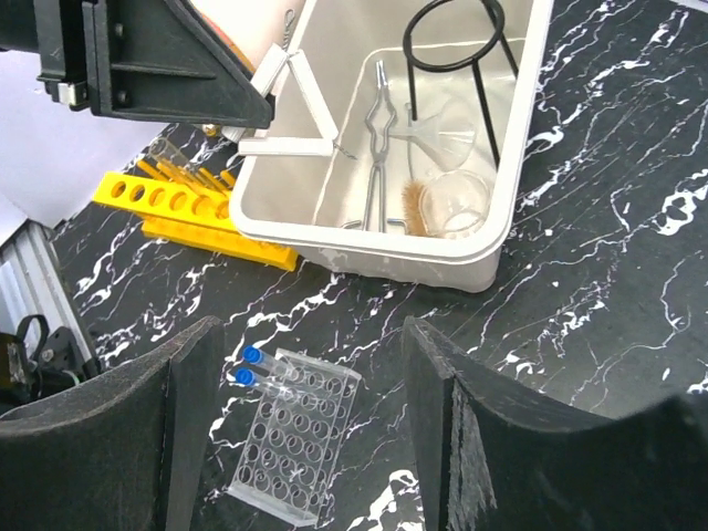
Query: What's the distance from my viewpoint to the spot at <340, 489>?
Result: About 41.0 cm.
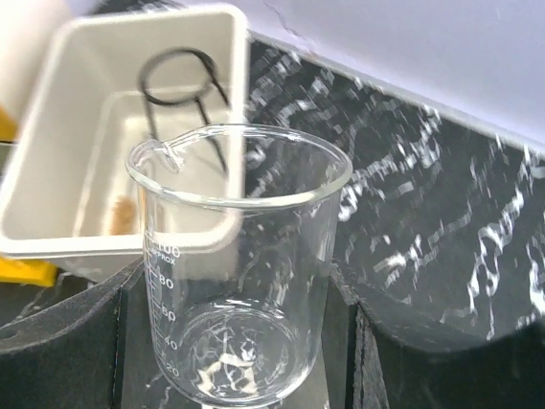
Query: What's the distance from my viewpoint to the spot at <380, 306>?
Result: About 9.2 cm.
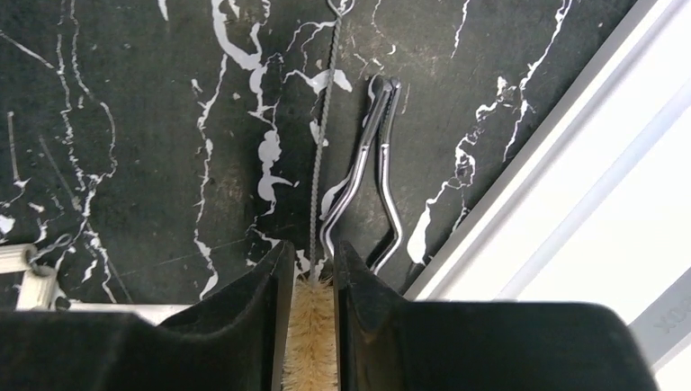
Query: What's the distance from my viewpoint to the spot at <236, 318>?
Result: About 7.2 cm.
